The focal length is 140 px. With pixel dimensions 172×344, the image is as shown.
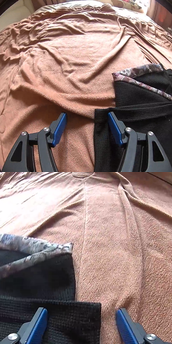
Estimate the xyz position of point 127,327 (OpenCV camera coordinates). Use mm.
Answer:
(30, 47, 87)

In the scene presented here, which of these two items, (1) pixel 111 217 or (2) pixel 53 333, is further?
(1) pixel 111 217

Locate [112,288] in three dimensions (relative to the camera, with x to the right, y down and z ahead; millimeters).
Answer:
(28, 32, 145)

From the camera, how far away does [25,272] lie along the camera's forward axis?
153 millimetres

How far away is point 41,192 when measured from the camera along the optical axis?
0.863 ft

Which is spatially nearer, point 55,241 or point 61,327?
point 61,327

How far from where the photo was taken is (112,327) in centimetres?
11.9

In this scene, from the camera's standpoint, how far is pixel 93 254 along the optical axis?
17.0 cm

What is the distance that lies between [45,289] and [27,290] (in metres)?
0.02

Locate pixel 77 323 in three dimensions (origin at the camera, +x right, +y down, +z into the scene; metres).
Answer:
(-0.008, 0.058, 0.115)

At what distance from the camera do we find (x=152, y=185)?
256 mm

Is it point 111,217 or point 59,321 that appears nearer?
point 59,321

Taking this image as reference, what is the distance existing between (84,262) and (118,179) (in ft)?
0.72

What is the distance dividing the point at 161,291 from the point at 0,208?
33.8 centimetres

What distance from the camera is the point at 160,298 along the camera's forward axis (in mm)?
136

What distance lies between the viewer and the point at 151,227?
0.20 meters

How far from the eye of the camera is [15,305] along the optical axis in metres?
0.13

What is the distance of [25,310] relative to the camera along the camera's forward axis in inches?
4.89

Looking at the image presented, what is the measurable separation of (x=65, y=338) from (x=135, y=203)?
0.23 metres

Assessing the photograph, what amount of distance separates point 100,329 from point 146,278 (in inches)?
3.11

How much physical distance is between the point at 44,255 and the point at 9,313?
0.08 m
